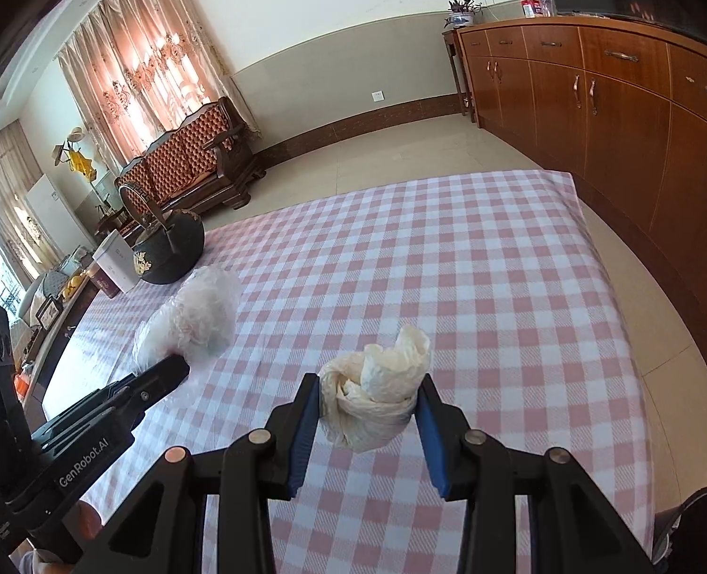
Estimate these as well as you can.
Prompt: Compute the depth of the crumpled tissue at <376, 392> in camera coordinates. Tell me briefly.
Response: The distance between the lens and the crumpled tissue at <376, 392> is 9.5 centimetres.

Prompt: Guess how far point <410, 137> is from the lens. Tell me briefly.
Response: Measured from the camera, point <410, 137> is 189.7 centimetres away.

Prompt: Range to point <317, 121>? Tell me briefly.
Response: In this image, the depth of point <317, 121> is roughly 219.8 centimetres.

Prompt: How far is point <441, 436> from where the picture was taken? Tell me briefly.
Response: Relative to the camera, point <441, 436> sits at a depth of 7.5 centimetres.

Prompt: what depth is point <537, 431> at
Tell me briefly.
Response: Relative to the camera, point <537, 431> sits at a depth of 12.4 centimetres.

